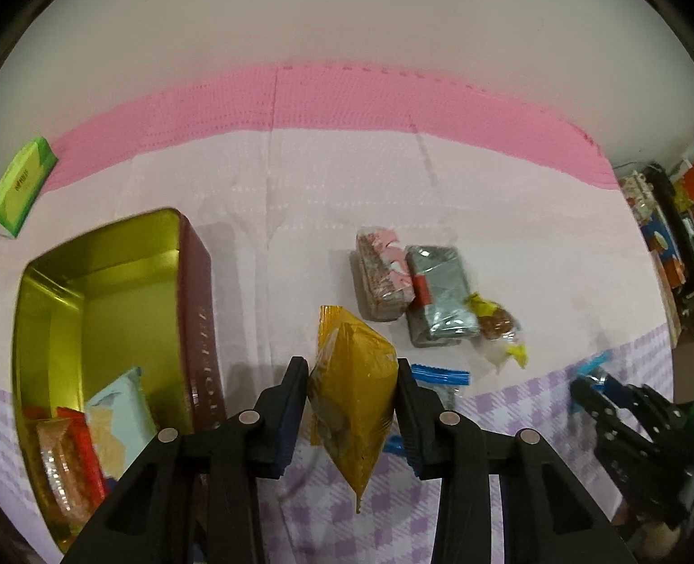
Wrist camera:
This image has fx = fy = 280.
Who's farther from the camera here, the spot at pixel (291, 190) or the yellow snack packet seen at (353, 393)? the spot at pixel (291, 190)
Find the depth of the spot at pixel (183, 429). In millimeters, please. A rough figure will do. 129 millimeters
Report the depth value at the spot at pixel (462, 301). In millimeters, please. A rough figure will do. 155 millimeters
Which of the spot at pixel (199, 214) and the spot at pixel (375, 251) is at the front, depth-wise? the spot at pixel (375, 251)
Please report the distance between the lens and the spot at pixel (202, 302). In millimeters, please. A rough figure will do. 143 millimeters
I want to know how far the spot at pixel (236, 355) is from the camera. In millimeters, please. A rough figure will do. 153 millimeters
